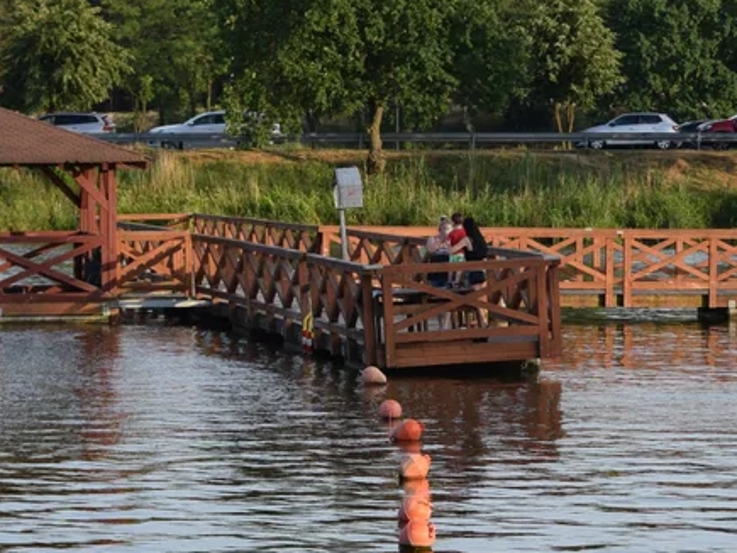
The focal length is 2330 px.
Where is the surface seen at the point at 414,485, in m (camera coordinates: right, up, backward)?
(0.37, -1.68, -18.66)

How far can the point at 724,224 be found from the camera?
50.8 metres

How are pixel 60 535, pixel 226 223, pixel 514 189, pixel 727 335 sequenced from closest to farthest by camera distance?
pixel 60 535 → pixel 727 335 → pixel 226 223 → pixel 514 189

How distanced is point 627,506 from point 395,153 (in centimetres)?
5564

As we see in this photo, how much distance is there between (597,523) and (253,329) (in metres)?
18.1

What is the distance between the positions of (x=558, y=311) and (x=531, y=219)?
19.3m

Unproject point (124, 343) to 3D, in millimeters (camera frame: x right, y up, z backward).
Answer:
(-3475, -953, -33015)

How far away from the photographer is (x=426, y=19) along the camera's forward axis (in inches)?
2846

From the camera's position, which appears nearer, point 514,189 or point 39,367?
point 39,367

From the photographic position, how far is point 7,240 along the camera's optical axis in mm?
36120

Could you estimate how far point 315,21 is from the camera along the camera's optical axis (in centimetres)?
7062

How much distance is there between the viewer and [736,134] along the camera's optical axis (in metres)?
73.9

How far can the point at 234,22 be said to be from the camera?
72.9m

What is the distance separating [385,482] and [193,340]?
1485cm

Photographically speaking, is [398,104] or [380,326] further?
[398,104]

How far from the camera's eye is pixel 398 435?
20.2 metres

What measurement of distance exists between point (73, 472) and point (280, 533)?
3.65 m

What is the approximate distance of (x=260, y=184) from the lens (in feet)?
222

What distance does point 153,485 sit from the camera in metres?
19.0

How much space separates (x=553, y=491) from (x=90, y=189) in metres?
19.5

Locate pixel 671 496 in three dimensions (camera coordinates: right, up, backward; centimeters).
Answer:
(241, -175, -1862)

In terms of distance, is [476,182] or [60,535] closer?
[60,535]

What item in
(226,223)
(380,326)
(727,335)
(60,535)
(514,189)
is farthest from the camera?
(514,189)
